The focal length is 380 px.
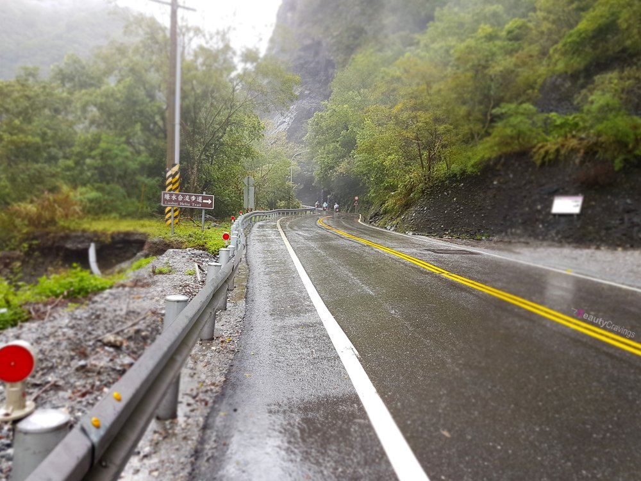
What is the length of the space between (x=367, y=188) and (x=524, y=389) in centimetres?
3677

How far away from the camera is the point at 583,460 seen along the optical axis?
7.83 ft

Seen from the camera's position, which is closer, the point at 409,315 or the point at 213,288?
the point at 213,288

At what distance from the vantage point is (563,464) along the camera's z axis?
2.34 meters

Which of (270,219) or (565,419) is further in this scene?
(270,219)

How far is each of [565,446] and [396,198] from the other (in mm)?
23668

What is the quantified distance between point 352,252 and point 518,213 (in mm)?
6381

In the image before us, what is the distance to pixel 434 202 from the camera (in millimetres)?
19859

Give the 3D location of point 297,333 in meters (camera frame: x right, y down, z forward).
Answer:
(-0.29, 1.16, 4.80)

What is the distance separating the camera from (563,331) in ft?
15.9

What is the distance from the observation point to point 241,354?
4.09 meters

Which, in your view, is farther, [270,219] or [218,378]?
[270,219]

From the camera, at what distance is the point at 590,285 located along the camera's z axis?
7855 millimetres

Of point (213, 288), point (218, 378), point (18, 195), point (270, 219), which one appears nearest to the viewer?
point (18, 195)

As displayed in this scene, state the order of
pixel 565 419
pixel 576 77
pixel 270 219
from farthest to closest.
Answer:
pixel 270 219
pixel 576 77
pixel 565 419

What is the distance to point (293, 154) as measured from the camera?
4372 cm

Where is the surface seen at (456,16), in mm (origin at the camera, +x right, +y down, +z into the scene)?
(3517, -5784, 9898)

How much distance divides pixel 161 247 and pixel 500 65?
11.6 metres

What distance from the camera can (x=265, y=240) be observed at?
52.0 feet

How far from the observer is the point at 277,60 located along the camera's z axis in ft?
43.9

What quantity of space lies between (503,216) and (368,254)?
6356mm

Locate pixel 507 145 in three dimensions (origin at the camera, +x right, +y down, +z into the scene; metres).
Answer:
(6.68, -3.38, 13.71)

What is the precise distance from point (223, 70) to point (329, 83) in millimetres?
13576
